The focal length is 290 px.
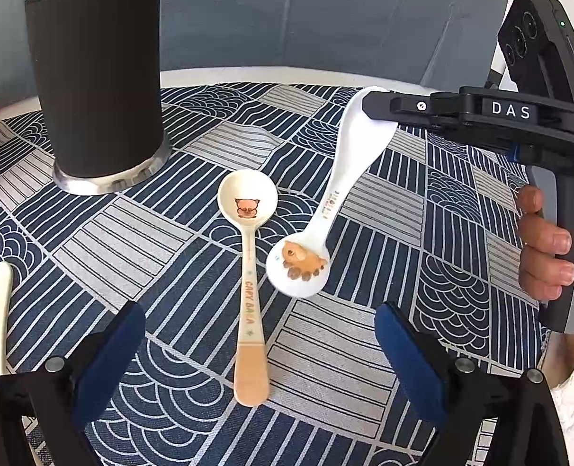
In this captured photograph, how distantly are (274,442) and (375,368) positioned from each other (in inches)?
2.66

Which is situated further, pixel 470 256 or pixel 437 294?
pixel 470 256

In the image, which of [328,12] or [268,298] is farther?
[328,12]

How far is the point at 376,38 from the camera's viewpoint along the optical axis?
0.435 m

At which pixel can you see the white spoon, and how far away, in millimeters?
[336, 199], 166 millimeters

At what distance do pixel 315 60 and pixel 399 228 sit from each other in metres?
0.369

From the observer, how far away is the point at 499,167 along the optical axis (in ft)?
1.225

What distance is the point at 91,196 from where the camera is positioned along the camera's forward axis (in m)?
0.189

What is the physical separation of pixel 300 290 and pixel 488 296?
163mm

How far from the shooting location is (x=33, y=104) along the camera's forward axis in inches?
11.21

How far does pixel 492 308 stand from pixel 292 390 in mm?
173

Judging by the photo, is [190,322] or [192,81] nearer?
[190,322]

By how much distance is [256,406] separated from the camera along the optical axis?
0.122 m

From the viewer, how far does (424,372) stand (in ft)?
0.245

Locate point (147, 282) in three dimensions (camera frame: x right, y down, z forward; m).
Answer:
(-0.081, 0.030, 0.154)

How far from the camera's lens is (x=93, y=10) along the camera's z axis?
10.3 cm

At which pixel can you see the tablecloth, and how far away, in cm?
(354, 388), 13.6 cm

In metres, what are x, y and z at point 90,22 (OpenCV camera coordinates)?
(-0.113, -0.125, 0.108)

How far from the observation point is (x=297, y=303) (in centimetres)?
16.5
